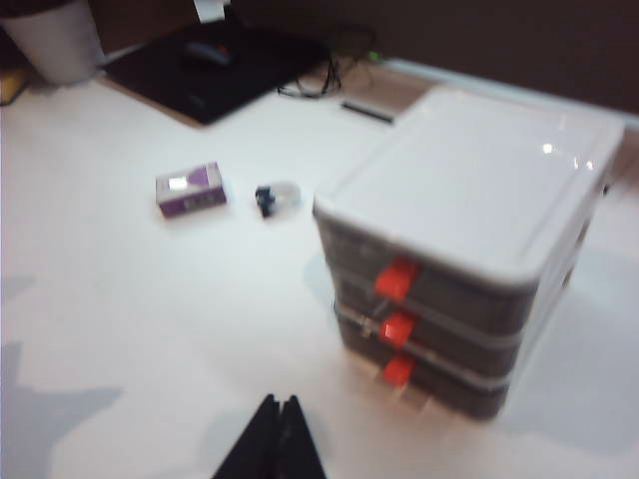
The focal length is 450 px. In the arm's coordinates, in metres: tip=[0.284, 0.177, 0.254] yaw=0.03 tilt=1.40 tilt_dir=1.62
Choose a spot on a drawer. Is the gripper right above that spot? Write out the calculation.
Drawer: at (469, 191)
Going straight down, the gripper lands: below the image
Offset right in the image ≈ 0.080 m
Offset up in the image ≈ 0.162 m
Image right, in the arm's axes = (cos(yaw), sin(yaw)) = (cos(0.03), sin(0.03)) = (1.000, 0.030)
Image up, in the arm's axes = (-sin(yaw), cos(yaw)) = (-0.030, 1.000)
Move = offset right * image right + offset up * image up = 0.080 * (1.000, 0.030) + 0.162 * (-0.030, 1.000) = (0.075, 0.164) m
Target = tip + move = (0.284, 0.177) + (0.075, 0.164) = (0.359, 0.341) m
Distance to move = sqrt(0.075^2 + 0.164^2) = 0.180 m
Lined up (within 0.02 m)? 0.180 >= 0.02, so no
